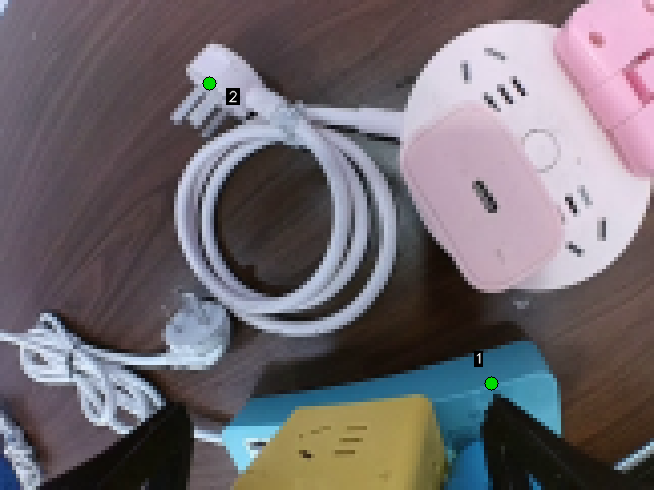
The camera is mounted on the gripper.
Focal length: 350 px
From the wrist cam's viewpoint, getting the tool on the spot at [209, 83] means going up.
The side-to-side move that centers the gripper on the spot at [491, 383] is 58 millimeters right.
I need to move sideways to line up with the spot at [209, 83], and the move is 52 millimeters left.
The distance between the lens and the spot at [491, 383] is 113 millimeters.
